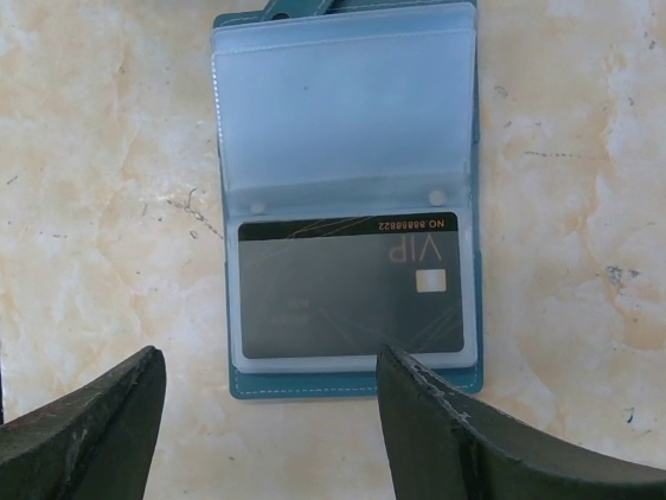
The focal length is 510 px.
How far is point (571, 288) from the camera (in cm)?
20.5
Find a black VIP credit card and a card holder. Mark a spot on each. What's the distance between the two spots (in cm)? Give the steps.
Black VIP credit card: at (351, 279), depth ~ 19.9 cm
Card holder: at (344, 85), depth ~ 18.7 cm
Offset across the image ~ 7.0 cm
Depth offset = 19.9 - 18.7 = 1.2 cm
Distance = sqrt(offset across the image**2 + depth offset**2) = sqrt(7.0**2 + 1.2**2) = 7.1 cm
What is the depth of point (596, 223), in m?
0.20
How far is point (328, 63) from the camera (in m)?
0.18
